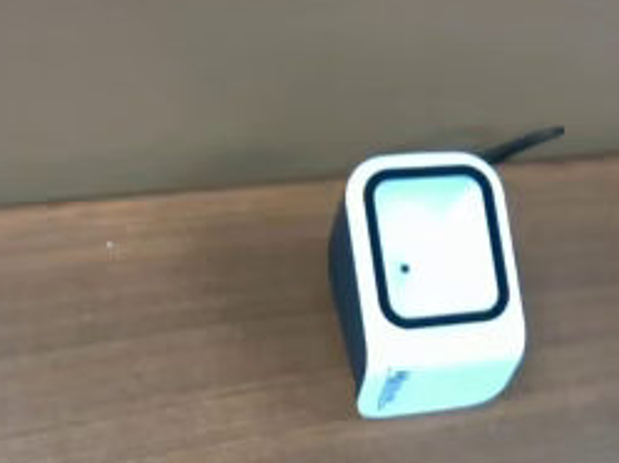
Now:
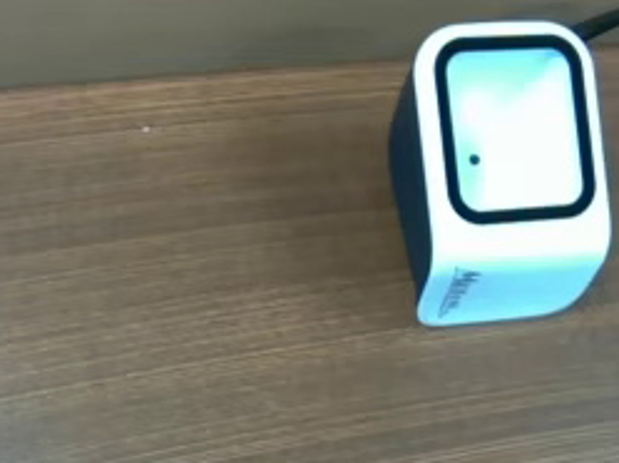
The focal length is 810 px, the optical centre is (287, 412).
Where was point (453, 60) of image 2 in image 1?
[380, 187]
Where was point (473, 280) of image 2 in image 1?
[405, 378]
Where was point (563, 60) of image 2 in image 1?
[475, 185]
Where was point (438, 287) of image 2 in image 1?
[374, 385]
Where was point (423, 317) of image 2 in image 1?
[363, 411]
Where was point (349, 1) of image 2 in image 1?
[290, 130]
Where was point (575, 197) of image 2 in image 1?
[491, 303]
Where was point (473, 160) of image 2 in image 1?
[403, 270]
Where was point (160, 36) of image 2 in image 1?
[122, 162]
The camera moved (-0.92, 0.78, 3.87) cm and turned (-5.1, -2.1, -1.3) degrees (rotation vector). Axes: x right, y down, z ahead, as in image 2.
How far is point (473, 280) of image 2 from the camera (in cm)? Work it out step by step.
Match in image 1: (405, 378)
Lens distortion: small
Corrected for the turn = (405, 378) rotated by (5.1, 2.1, 1.3) degrees = (438, 308)
Shift in x = 438 − 473 = -35 px
Pixels from centre = 438 − 287 = 151 px
Depth = (focal length × move right − pixels from centre × move ahead) / shift = (810 × (-0.92) − 151 × 3.87) / (-35) = (-745.2 − 584.37) / (-35) = -1329.57 / (-35) = 38.0 cm
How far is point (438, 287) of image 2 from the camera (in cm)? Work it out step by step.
Match in image 1: (374, 385)
Lens distortion: small
Corrected for the turn = (374, 385) rotated by (5.1, 2.1, 1.3) degrees = (406, 314)
Shift in x = 406 − 438 = -32 px
Pixels from centre = 406 − 287 = 119 px
Depth = (focal length × move right − pixels from centre × move ahead) / shift = (810 × (-0.92) − 119 × 3.87) / (-32) = (-745.2 − 460.53) / (-32) = -1205.73 / (-32) = 37.7 cm
